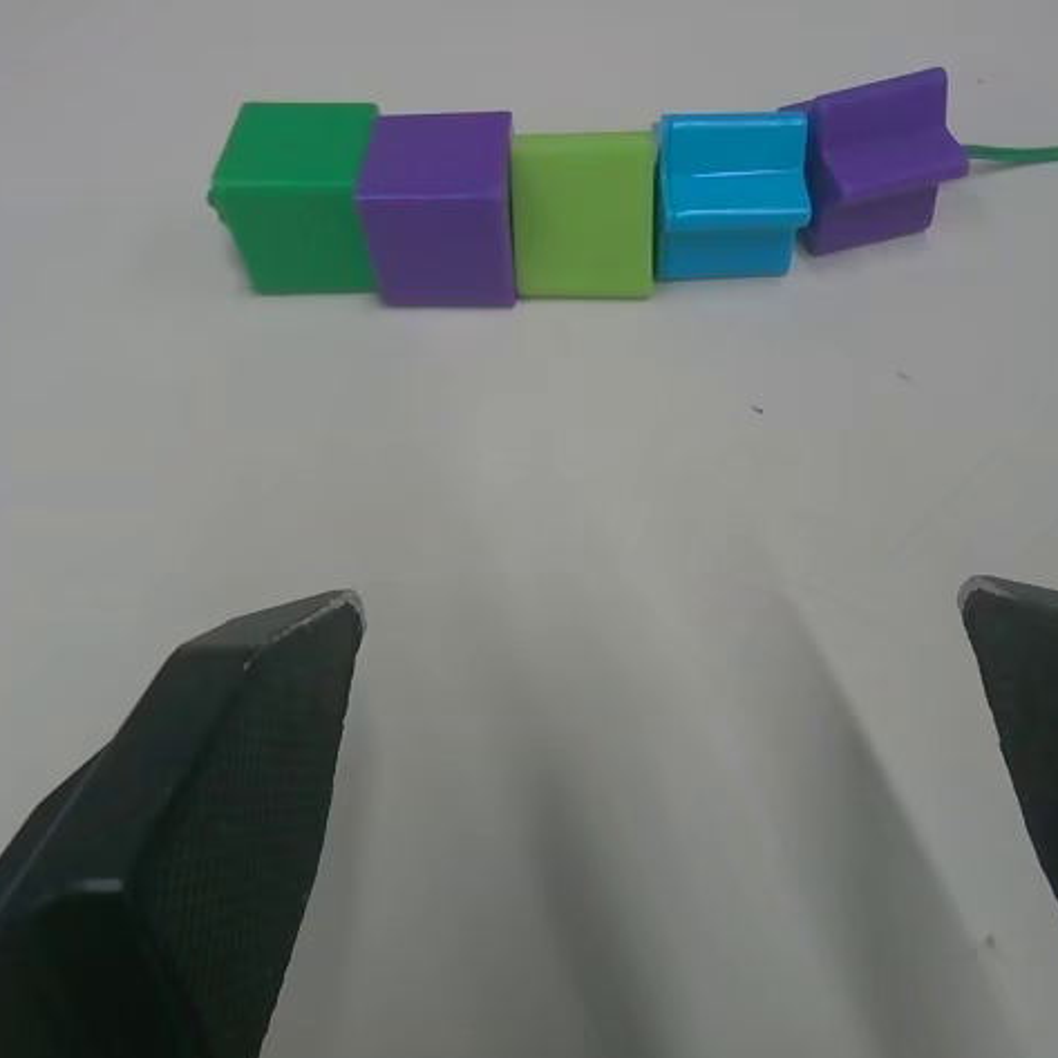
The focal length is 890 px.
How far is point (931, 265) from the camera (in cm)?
20.3
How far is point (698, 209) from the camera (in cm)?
18.4
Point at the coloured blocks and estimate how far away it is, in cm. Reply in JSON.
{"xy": [584, 189], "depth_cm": 18.0}
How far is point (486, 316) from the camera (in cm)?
19.7
